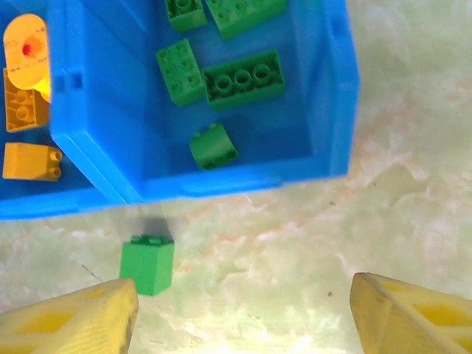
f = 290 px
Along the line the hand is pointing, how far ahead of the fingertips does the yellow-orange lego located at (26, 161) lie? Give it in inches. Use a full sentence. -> Measured along the approach axis, the fingertips are short of the yellow-orange lego located at (26, 161) by 6.6 inches.
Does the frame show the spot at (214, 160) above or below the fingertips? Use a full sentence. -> The spot at (214, 160) appears above the fingertips in the frame.
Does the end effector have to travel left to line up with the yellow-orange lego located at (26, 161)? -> yes
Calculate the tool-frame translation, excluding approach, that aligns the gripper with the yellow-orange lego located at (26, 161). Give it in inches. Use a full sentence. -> It's 7.5 inches left and 0.9 inches down in the gripper's frame.
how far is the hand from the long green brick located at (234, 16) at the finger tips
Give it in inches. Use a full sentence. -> The distance from the fingertips to the long green brick located at (234, 16) is 9.1 inches.
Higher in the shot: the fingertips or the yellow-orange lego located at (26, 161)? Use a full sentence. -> In the shot, the yellow-orange lego located at (26, 161) appears higher than the fingertips.
